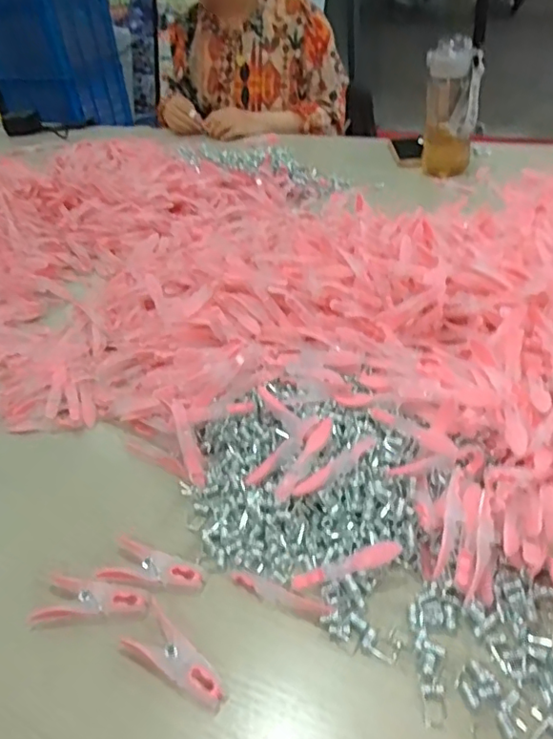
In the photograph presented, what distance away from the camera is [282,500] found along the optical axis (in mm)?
441

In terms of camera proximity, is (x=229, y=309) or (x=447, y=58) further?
(x=447, y=58)

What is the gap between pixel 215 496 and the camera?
18.66 inches

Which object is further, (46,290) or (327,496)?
(46,290)

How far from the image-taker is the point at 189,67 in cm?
148.5

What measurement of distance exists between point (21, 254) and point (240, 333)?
37.9 centimetres

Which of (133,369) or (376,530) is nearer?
(376,530)

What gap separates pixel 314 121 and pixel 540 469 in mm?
1157

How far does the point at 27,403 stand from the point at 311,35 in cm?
120.0

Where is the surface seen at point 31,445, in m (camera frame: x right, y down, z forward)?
(-0.232, 0.072, 0.555)

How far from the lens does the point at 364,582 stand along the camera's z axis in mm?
397

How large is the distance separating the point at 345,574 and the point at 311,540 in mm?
35

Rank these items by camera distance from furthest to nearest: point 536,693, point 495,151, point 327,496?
point 495,151 > point 327,496 > point 536,693

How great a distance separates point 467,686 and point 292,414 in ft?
0.77

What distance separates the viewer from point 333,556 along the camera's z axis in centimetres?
41.7

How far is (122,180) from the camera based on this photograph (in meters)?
0.91

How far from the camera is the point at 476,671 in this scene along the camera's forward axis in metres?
0.35

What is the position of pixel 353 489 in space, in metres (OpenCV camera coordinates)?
(0.058, 0.090, 0.441)

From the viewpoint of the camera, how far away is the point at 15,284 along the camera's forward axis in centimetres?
73.9

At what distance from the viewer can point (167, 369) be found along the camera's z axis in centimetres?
58.8

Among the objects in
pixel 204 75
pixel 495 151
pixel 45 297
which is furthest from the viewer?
pixel 204 75

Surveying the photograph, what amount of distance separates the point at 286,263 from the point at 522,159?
63.2 cm

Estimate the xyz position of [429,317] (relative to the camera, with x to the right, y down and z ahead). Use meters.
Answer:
(0.155, -0.053, 0.593)
